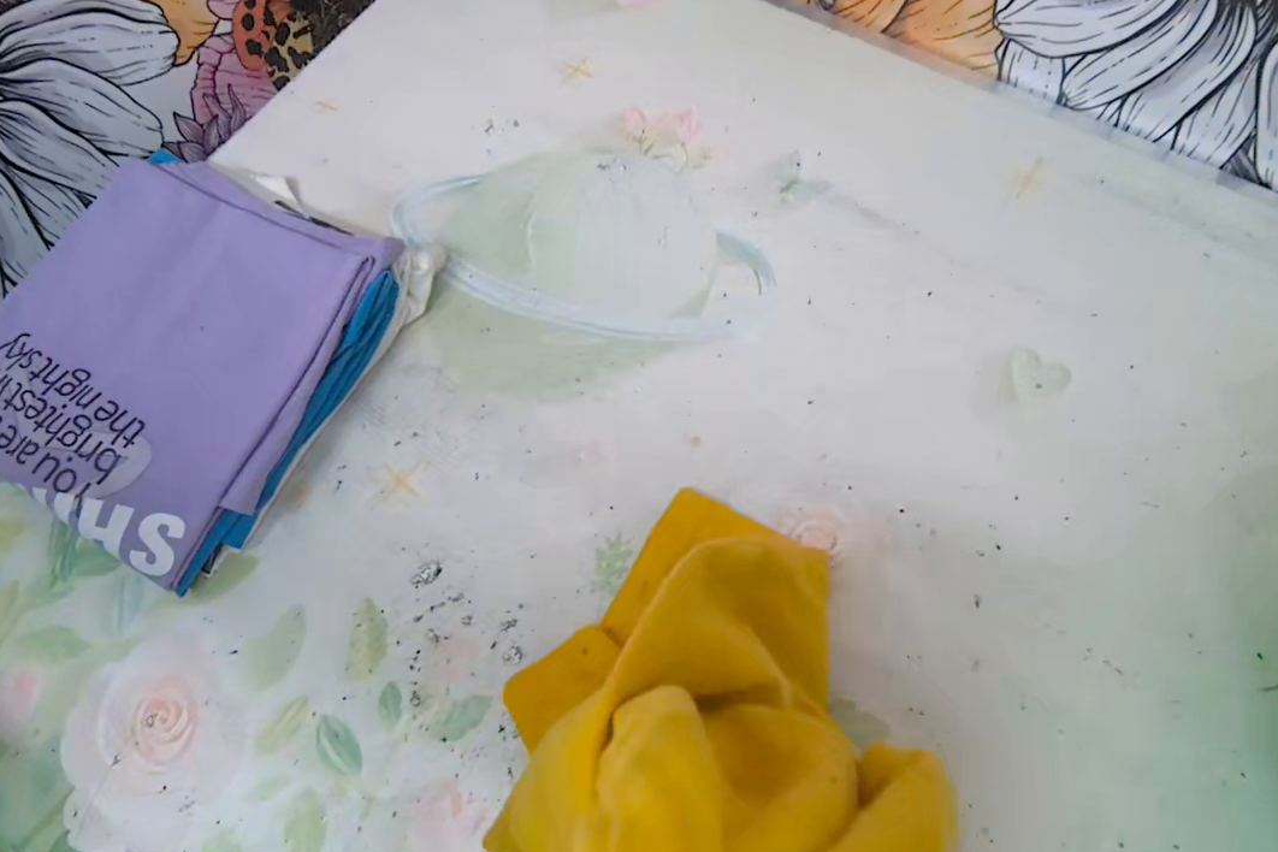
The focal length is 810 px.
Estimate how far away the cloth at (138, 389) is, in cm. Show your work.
True size ≈ 21.4 cm
Edges: (53, 510), (270, 206)
Size in the image = √((270 - 53)² + (510 - 206)²) = 374 px
Depth = focal length · true size / size in the image = 810 · 21.4 / 374 = 46.3 cm
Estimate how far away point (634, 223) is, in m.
0.538
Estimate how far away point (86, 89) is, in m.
0.578
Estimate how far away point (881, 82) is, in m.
0.559
